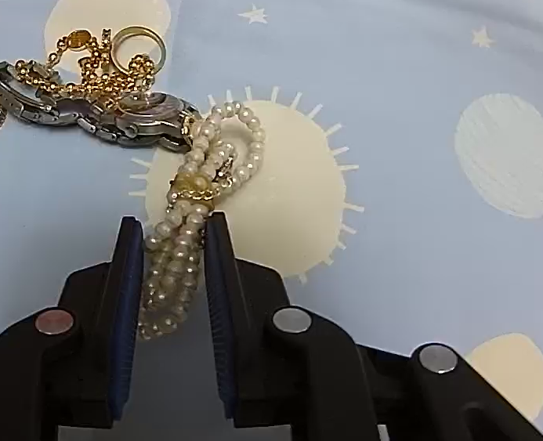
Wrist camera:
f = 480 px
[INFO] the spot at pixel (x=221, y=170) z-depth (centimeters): 13.9
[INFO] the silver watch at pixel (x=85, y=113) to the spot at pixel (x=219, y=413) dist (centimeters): 10.1
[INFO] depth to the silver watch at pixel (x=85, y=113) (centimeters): 14.4
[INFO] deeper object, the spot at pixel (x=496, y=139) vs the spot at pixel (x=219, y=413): spot at pixel (x=496, y=139)
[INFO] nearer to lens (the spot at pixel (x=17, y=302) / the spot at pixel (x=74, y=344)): spot at pixel (x=74, y=344)
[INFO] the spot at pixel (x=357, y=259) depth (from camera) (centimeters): 14.1
